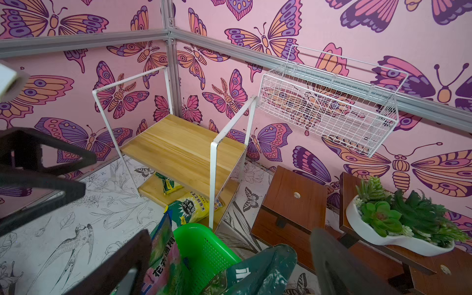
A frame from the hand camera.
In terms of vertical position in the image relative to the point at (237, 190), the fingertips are further down.
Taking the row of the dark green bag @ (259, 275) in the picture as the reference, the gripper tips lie above it.
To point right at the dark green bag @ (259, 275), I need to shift 3.2 centimeters to the right and 12.9 centimeters down.
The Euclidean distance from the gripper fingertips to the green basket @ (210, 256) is 40.3 centimeters.
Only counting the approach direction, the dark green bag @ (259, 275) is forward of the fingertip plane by 4.8 centimeters.
